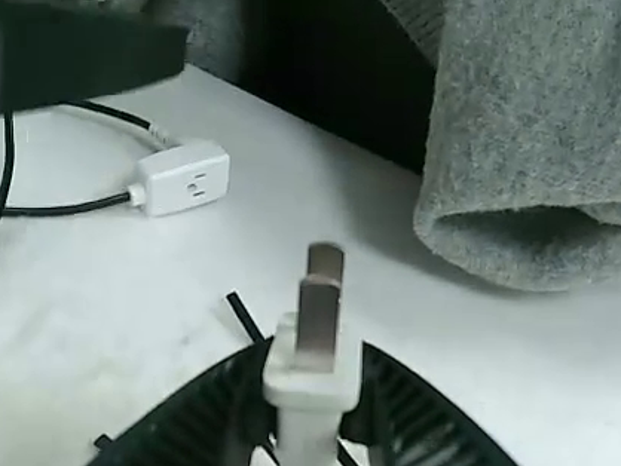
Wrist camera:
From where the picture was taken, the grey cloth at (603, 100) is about 29.1cm away.
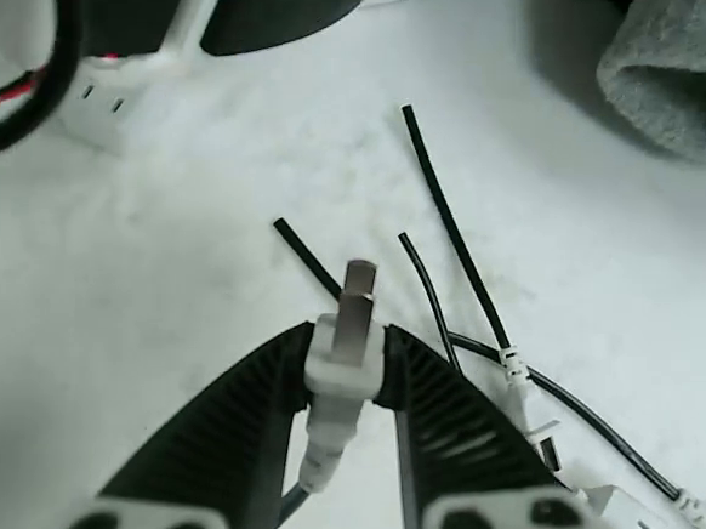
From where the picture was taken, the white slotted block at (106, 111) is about 24.5cm away.
